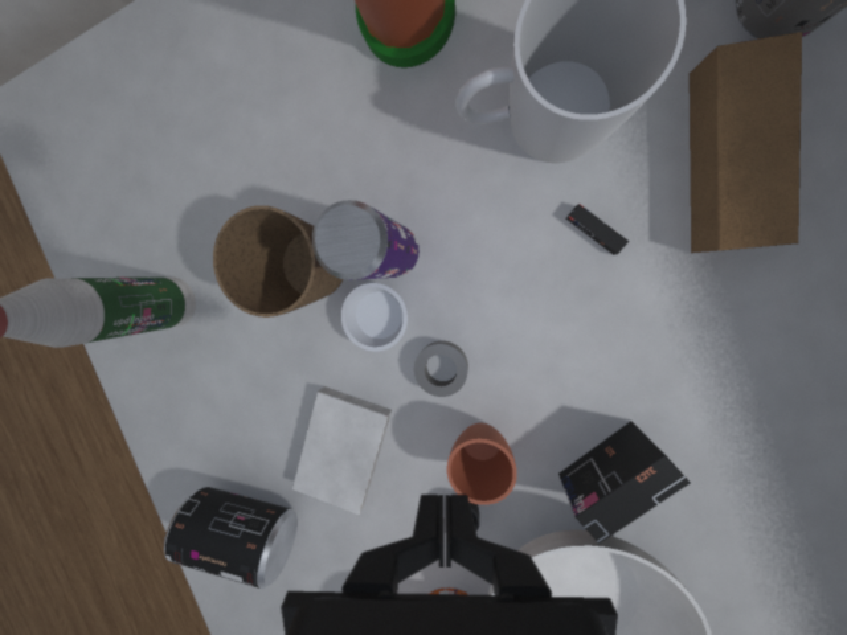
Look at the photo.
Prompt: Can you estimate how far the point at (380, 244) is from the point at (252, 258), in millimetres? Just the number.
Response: 169

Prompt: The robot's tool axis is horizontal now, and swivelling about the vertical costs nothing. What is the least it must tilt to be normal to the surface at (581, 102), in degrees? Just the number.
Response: 90

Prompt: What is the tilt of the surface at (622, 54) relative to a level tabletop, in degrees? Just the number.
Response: 87

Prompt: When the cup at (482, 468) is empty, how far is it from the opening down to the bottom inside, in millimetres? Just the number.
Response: 57

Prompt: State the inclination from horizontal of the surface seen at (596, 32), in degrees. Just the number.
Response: 87

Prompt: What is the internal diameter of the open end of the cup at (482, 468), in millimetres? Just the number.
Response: 54

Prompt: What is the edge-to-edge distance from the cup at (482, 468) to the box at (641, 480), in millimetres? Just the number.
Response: 51

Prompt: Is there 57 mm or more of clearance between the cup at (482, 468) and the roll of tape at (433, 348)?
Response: No.

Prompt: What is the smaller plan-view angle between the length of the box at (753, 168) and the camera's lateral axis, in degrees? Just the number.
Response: 85

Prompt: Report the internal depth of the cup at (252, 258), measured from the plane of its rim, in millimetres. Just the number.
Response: 91

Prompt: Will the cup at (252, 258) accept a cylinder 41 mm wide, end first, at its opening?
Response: Yes.

